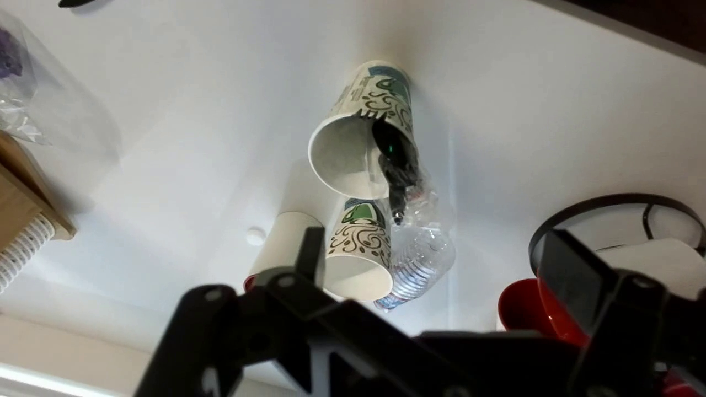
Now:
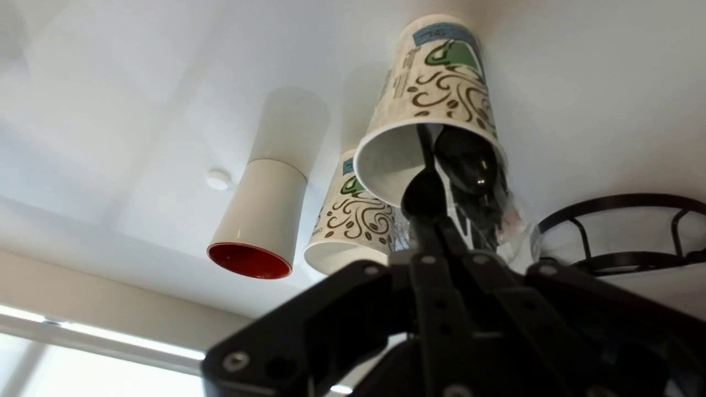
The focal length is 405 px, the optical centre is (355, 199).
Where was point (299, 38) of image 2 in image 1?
[295, 111]
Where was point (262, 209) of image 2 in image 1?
[285, 247]
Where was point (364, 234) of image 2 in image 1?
[358, 248]
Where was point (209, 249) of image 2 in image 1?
[247, 285]
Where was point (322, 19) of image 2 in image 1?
[307, 95]
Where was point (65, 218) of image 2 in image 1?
[142, 296]
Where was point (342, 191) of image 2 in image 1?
[342, 221]
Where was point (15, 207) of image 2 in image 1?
[105, 291]
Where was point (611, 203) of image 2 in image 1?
[579, 207]
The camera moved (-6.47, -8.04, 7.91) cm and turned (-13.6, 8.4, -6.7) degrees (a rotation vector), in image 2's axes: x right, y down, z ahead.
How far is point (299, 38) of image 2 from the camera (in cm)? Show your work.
Same point in image 1: (295, 111)
Lens distortion: small
Without the rotation = (295, 111) rotated by (13.6, -8.4, 6.7) degrees = (242, -14)
Disparity in x = 242 - 299 = -57 px
Pixels from centre = 242 - 355 = -113 px
Depth = (focal length * move right - pixels from centre * move ahead) / disparity = (405 * (-6.47) - (-113) * 7.91) / (-57) = (-2620.35 - (-893.83)) / (-57) = -1726.52 / (-57) = 30.3 cm
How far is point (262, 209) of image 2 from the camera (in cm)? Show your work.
Same point in image 1: (285, 247)
Lens distortion: small
Without the rotation = (285, 247) rotated by (13.6, -8.4, 6.7) degrees = (222, 138)
Disparity in y = 138 - 209 = -71 px
Pixels from centre = 138 - 199 = -61 px
Depth = (focal length * move down - pixels from centre * move ahead) / disparity = (405 * (-8.04) - (-61) * 7.91) / (-71) = (-3256.2 - (-482.51)) / (-71) = -2773.69 / (-71) = 39.1 cm
